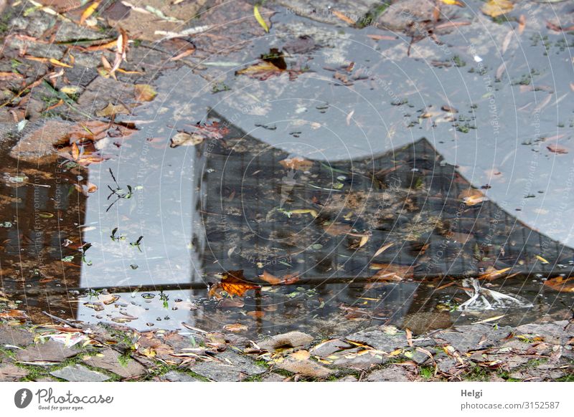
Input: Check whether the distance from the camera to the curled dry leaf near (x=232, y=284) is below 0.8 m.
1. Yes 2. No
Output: 2
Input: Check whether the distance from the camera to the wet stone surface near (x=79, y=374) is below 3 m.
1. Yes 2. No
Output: 1
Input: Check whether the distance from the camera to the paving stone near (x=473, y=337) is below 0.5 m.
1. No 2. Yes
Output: 1
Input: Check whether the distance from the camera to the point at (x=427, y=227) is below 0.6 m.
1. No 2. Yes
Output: 1
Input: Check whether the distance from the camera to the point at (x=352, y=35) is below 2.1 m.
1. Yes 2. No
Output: 1
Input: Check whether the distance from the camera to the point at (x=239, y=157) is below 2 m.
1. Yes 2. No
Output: 1
